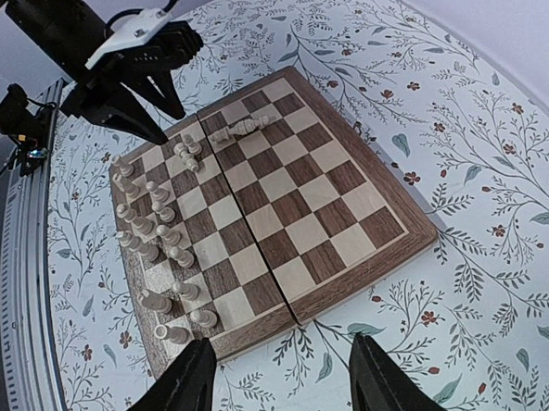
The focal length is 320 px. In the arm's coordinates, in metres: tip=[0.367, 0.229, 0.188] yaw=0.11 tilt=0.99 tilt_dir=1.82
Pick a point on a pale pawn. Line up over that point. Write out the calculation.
Pale pawn: at (170, 235)
Going straight down, the gripper lands at: (323, 356)
Offset right in the image: about -0.140 m
Offset up in the image: about 0.115 m
Image right, in the arm's axes = (cos(yaw), sin(yaw)) = (cos(0.11), sin(0.11)) = (0.994, 0.110)
Image up, in the arm's axes = (-sin(yaw), cos(yaw)) = (-0.110, 0.994)
Move = offset right * image right + offset up * image up = -0.140 * (0.994, 0.110) + 0.115 * (-0.110, 0.994) = (-0.152, 0.099) m
Target = tip + move = (0.367, 0.229) + (-0.152, 0.099) = (0.215, 0.328) m
Length of the move = sqrt((-0.152)^2 + 0.099^2) = 0.181 m
Lined up to begin with (within 0.02 m)? 0.181 >= 0.02, so no
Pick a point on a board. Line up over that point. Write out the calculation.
Board: at (291, 218)
Going straight down, the gripper lands at: (323, 356)
Offset right in the image: about -0.019 m
Offset up in the image: about 0.123 m
Image right, in the arm's axes = (cos(yaw), sin(yaw)) = (cos(0.11), sin(0.11)) = (0.994, 0.110)
Image up, in the arm's axes = (-sin(yaw), cos(yaw)) = (-0.110, 0.994)
Move = offset right * image right + offset up * image up = -0.019 * (0.994, 0.110) + 0.123 * (-0.110, 0.994) = (-0.032, 0.120) m
Target = tip + move = (0.367, 0.229) + (-0.032, 0.120) = (0.335, 0.349) m
Length of the move = sqrt((-0.032)^2 + 0.120^2) = 0.124 m
Lined up to begin with (within 0.02 m)? 0.124 >= 0.02, so no
